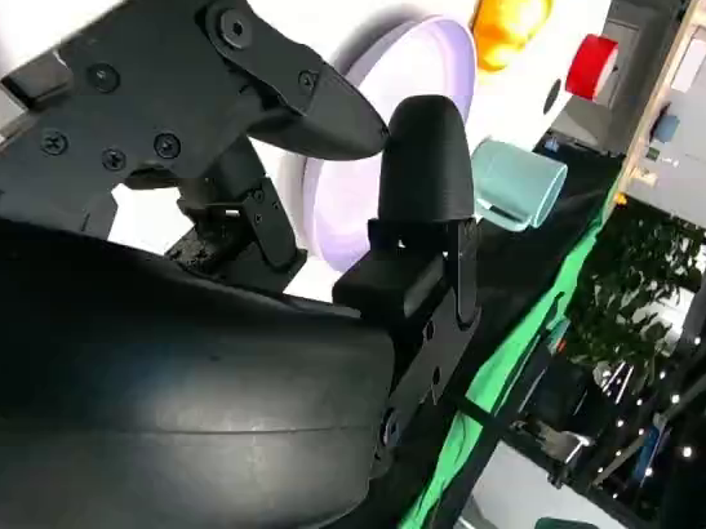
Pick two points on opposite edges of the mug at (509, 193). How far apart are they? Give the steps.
Real span ≈ 8.6 cm
Edge pixels: (499, 224), (524, 151)
Span in pixels = √((524 − 499)² + (224 − 151)²) = 77 px
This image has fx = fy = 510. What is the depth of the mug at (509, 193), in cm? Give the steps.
Depth = focal length × real span ÷ span in pixels = 510 × 8.6 ÷ 77 = 57.0 cm
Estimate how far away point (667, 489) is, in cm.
445.2
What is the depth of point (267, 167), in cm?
28.2
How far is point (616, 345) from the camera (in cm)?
419.4
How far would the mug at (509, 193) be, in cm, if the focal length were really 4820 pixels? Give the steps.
Depth = focal length × real span ÷ span in pixels = 4820 × 8.6 ÷ 77 = 538.3 cm
